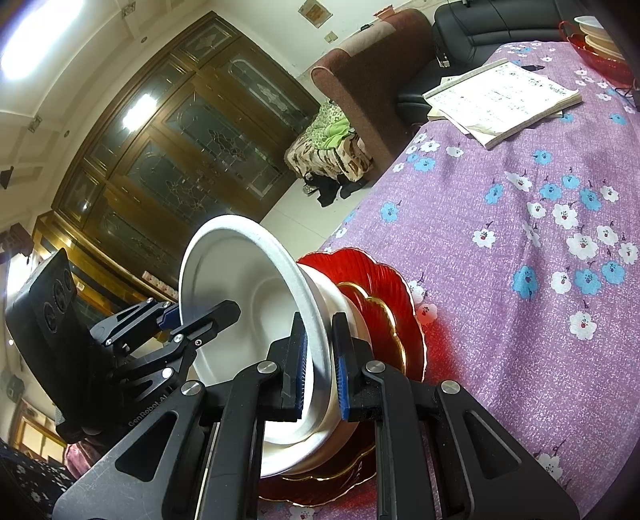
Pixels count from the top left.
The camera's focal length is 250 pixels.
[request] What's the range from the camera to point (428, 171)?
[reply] I'd estimate 23.1 centimetres.
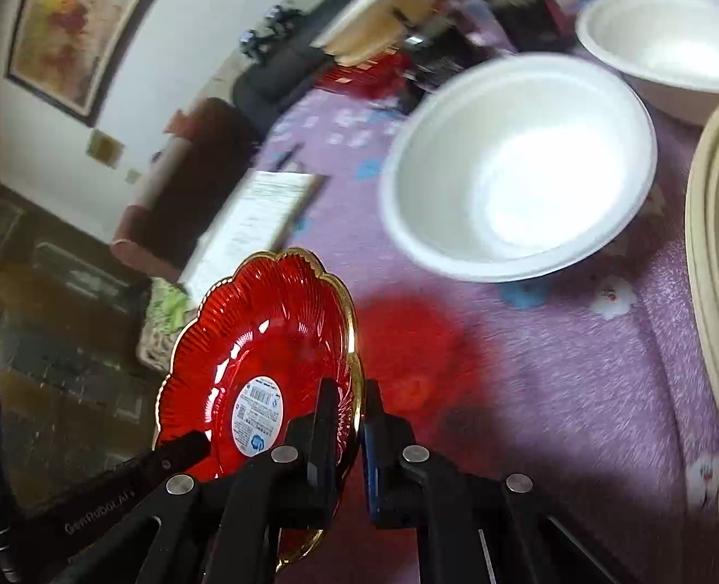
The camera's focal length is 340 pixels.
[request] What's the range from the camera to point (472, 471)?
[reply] I'd estimate 11.8 centimetres.
